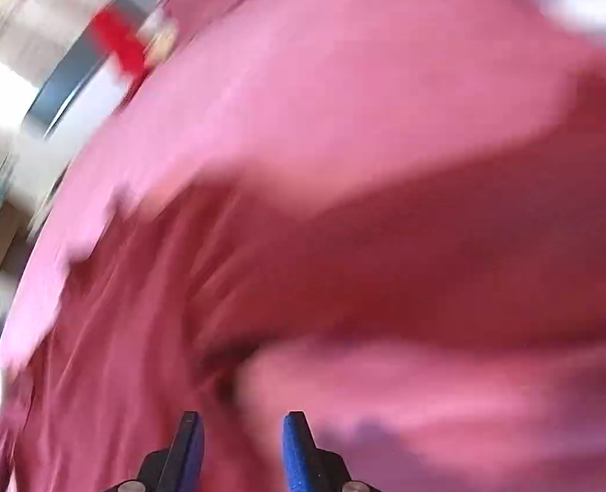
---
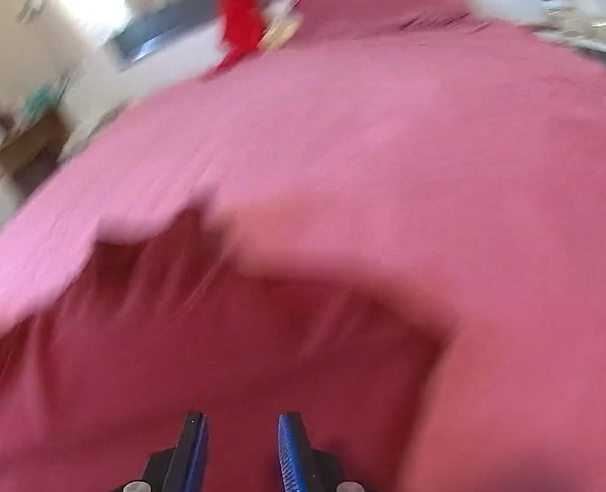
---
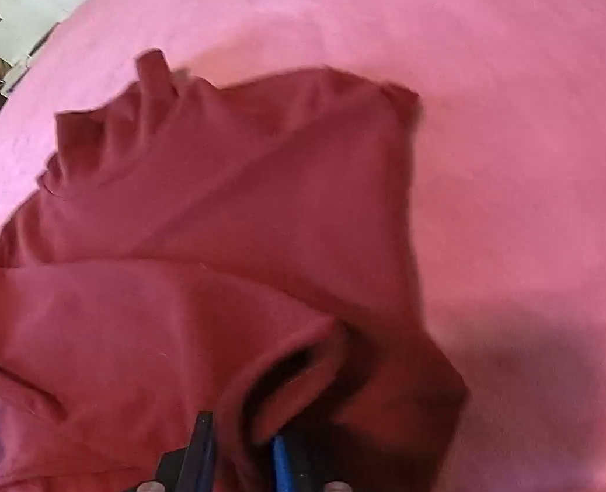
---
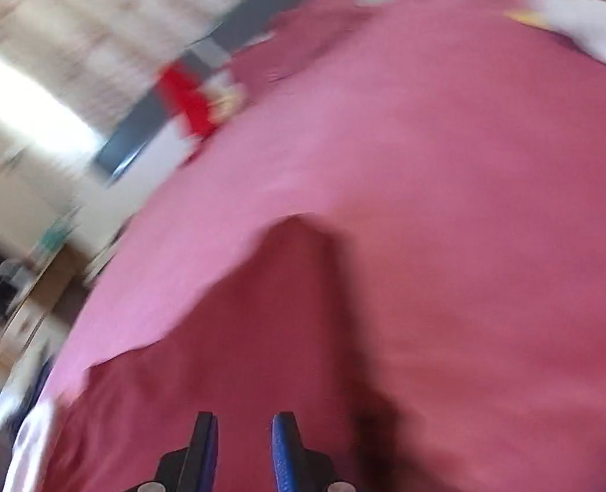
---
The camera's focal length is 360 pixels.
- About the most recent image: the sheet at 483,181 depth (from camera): 17.6 centimeters
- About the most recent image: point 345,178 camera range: 28.7 centimeters
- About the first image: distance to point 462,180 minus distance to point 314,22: -26.8 centimeters
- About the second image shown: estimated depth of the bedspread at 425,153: 30.9 centimeters
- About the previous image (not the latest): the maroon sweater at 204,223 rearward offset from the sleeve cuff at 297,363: 5.5 centimeters
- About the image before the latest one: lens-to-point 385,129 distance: 15.6 centimeters
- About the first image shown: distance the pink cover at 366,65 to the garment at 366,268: 22.0 centimeters
